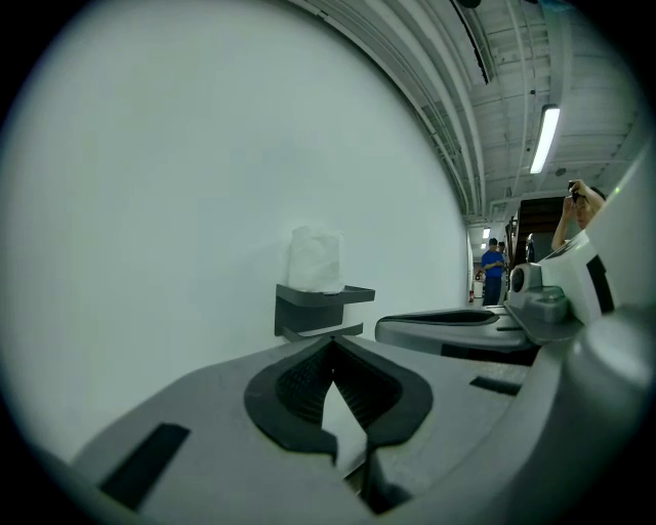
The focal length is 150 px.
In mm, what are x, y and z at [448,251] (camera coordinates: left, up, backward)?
(-1176, 101, -1300)

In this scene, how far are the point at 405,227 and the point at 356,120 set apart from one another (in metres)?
0.46

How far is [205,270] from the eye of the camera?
198mm

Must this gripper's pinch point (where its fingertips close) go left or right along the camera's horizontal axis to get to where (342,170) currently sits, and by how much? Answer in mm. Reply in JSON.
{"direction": "right", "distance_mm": 30}

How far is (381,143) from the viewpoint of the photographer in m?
0.54

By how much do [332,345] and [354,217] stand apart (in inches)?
14.23

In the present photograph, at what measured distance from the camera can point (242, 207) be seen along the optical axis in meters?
0.23

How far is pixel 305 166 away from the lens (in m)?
0.31

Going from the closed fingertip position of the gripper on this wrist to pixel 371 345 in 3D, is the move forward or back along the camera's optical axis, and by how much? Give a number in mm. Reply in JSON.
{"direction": "back", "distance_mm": 24}

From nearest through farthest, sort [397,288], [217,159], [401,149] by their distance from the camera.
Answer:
[217,159] → [397,288] → [401,149]

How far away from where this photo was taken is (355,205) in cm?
41.0

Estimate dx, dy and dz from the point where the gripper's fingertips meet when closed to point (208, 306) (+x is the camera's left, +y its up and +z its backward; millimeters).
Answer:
(194, -15, -89)

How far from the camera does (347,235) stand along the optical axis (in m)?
0.39

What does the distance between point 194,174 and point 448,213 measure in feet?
6.61

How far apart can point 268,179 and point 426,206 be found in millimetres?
974

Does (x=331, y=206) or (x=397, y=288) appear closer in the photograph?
(x=331, y=206)

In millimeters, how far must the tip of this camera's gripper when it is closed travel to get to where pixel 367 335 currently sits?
391

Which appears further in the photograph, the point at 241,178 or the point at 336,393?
the point at 336,393

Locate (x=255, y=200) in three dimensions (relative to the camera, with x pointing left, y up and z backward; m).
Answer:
(0.128, 0.108, -0.246)

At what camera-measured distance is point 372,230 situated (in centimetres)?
45.8

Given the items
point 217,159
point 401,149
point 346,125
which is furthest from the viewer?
point 401,149

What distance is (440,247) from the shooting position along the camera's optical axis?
3.453ft

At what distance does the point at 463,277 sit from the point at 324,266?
345.5 cm

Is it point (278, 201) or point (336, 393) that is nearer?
point (278, 201)

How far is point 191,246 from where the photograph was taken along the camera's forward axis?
185 millimetres

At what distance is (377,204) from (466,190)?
279.0 centimetres

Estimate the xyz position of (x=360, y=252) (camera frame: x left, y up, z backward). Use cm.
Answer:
(-8.7, 2.5, -42.0)
